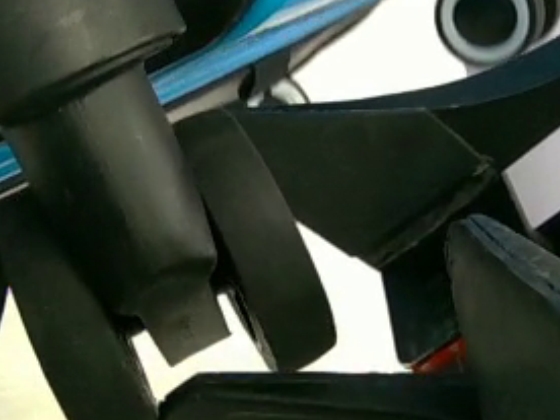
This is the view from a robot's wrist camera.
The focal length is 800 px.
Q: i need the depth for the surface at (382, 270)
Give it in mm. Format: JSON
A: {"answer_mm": 252}
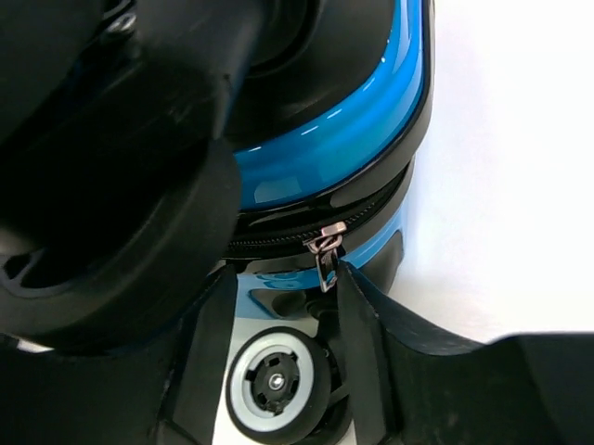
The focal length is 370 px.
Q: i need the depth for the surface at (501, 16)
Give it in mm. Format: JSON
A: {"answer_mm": 354}
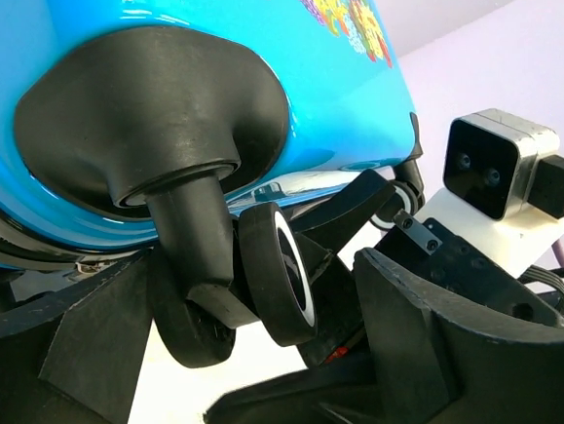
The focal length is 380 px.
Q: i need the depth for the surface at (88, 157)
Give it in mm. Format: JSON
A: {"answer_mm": 116}
